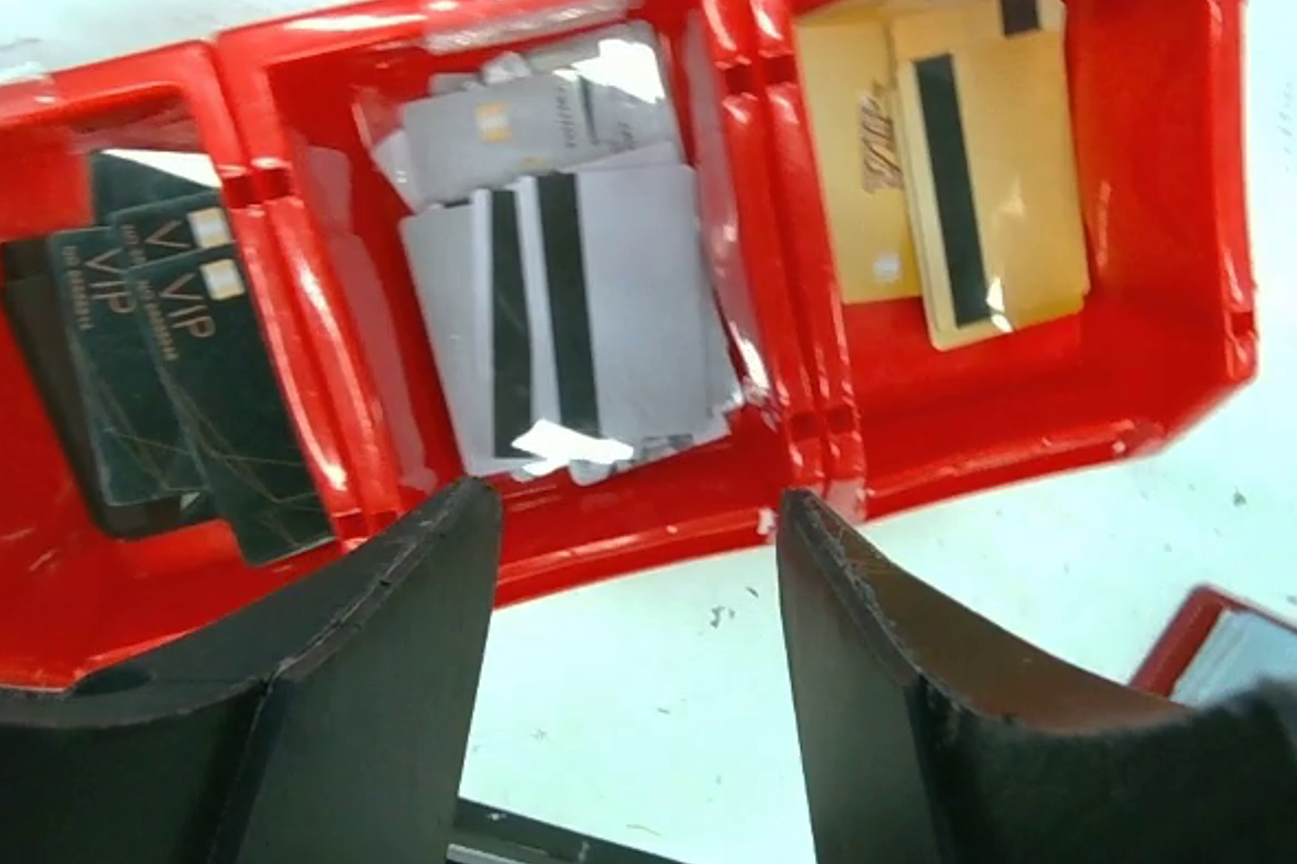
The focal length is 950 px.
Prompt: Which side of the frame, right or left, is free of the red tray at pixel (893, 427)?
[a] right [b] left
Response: b

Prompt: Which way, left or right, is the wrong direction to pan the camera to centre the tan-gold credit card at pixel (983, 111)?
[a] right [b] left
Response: b

